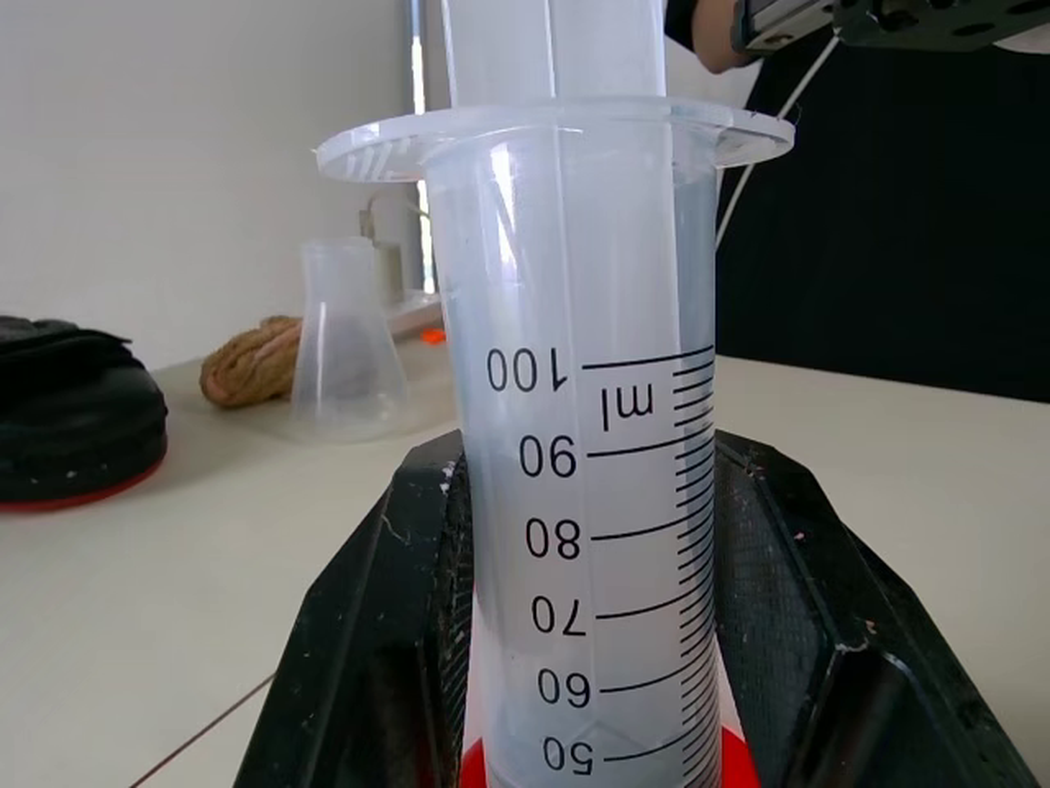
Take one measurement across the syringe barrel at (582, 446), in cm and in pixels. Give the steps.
True size ≈ 3.1 cm
Endpoints: (466, 447), (712, 446)
Size in pixels = √((712 - 466)² + (447 - 446)²) = 246 px
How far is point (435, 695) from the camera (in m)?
0.061
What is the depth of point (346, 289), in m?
0.433
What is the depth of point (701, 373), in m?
0.078
